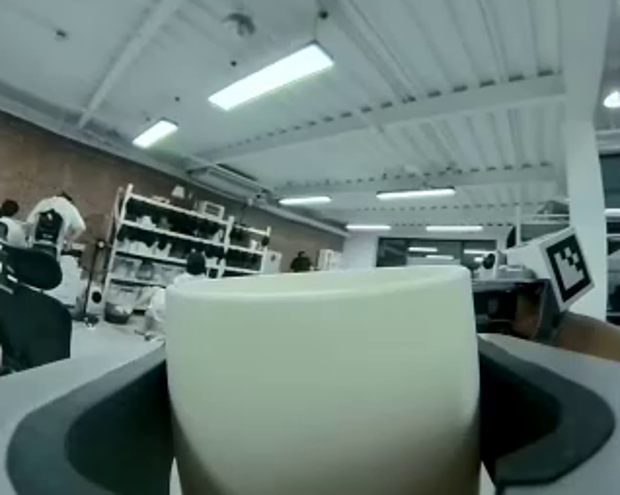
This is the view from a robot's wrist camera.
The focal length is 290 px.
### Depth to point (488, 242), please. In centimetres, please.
498.3 centimetres

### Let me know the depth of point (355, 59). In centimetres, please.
204.4 centimetres

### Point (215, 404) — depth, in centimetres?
7.0 centimetres

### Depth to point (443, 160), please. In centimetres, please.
370.9 centimetres

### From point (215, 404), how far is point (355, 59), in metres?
2.535 metres

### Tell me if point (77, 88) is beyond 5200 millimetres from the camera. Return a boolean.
False

